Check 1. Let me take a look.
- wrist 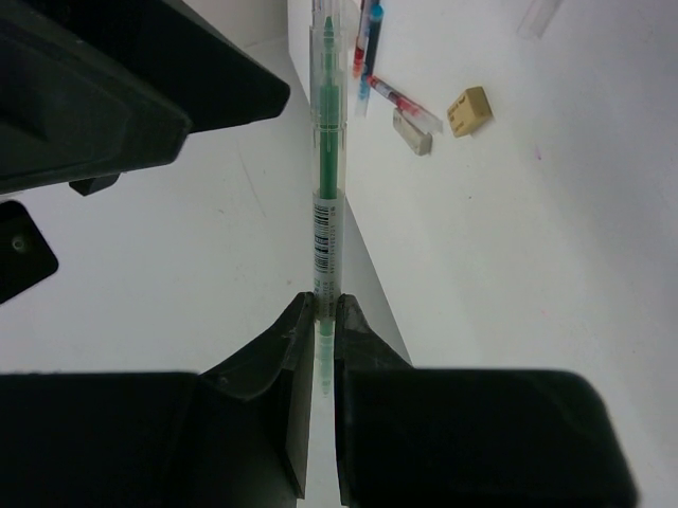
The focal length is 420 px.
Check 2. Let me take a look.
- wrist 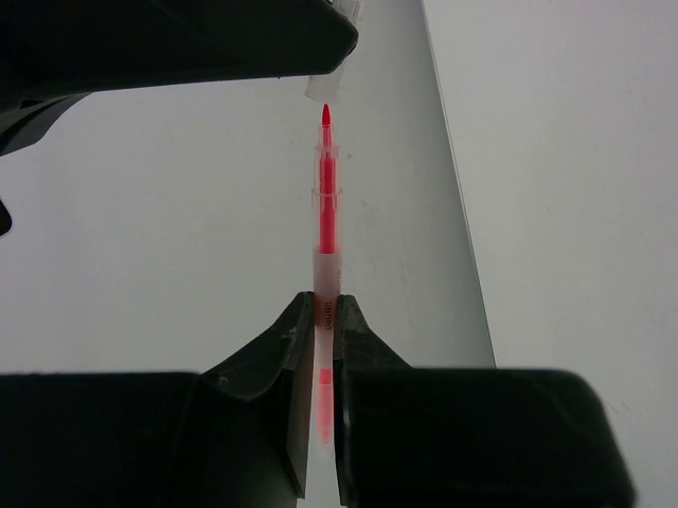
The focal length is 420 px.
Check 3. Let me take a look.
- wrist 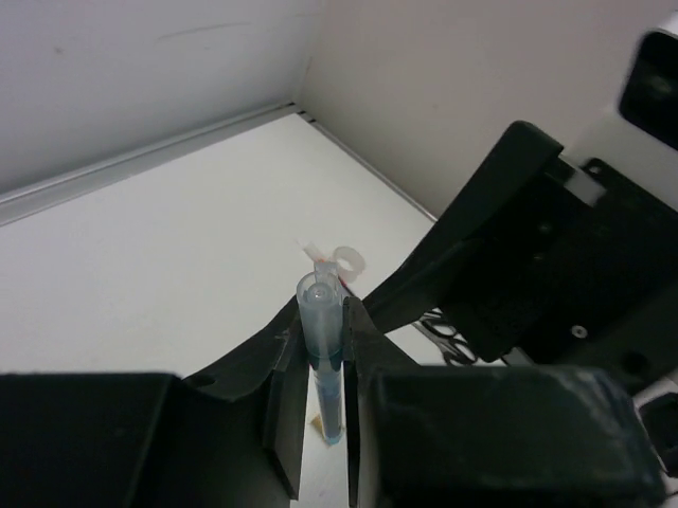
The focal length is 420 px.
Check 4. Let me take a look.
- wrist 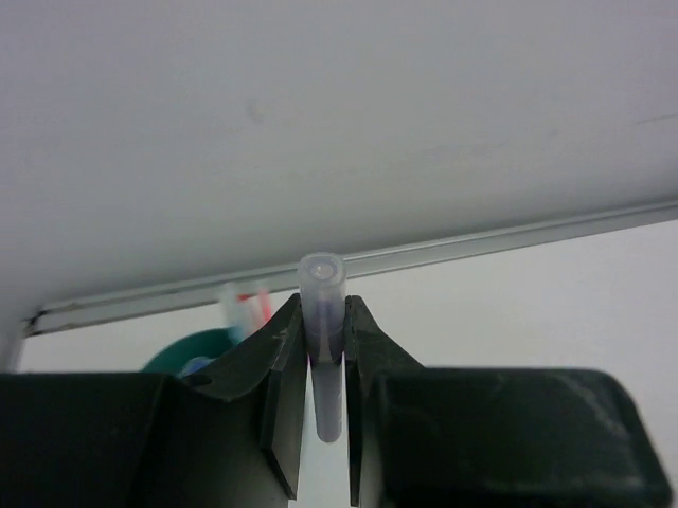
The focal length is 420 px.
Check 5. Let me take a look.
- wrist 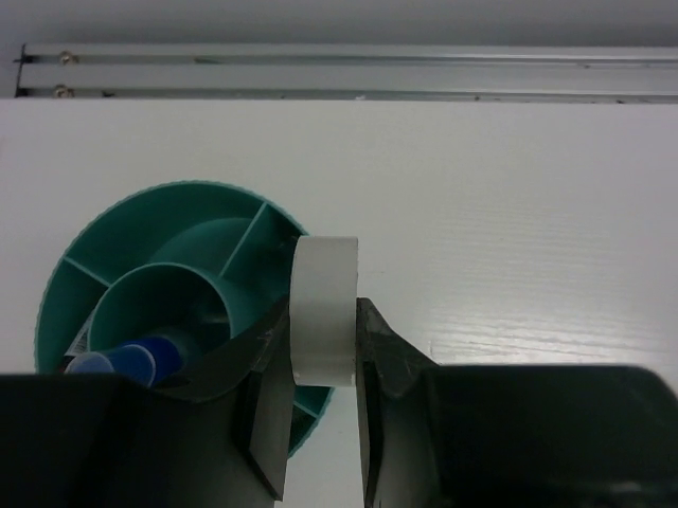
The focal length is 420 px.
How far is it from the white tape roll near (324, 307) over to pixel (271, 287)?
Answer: 9.6 centimetres
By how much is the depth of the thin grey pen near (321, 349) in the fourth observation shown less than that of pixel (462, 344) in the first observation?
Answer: 29.8 centimetres
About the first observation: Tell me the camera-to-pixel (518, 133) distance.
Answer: 25.2 centimetres
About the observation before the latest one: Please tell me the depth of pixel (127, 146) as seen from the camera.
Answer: 40.9 centimetres
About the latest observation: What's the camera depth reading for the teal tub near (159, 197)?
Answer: 20.6 centimetres
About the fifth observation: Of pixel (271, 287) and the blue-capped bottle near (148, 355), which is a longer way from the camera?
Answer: Pixel (271, 287)
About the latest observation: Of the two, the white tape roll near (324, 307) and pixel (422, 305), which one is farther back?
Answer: Pixel (422, 305)
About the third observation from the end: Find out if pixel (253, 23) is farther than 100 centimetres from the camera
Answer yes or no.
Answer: No
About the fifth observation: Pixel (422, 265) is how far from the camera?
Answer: 28.3 centimetres
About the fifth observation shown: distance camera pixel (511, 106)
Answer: 29.6 centimetres
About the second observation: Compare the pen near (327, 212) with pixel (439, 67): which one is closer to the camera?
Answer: The pen near (327, 212)
